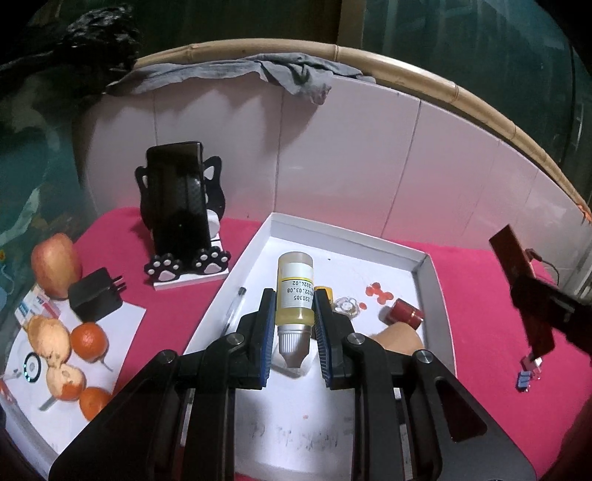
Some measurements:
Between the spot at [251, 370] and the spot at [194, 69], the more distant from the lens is the spot at [194, 69].
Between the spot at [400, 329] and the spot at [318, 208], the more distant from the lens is the spot at [318, 208].
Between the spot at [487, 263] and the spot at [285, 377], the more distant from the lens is the spot at [487, 263].
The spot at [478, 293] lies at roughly 29.6 centimeters from the camera.
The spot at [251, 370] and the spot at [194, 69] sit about 34.3 centimeters from each other.
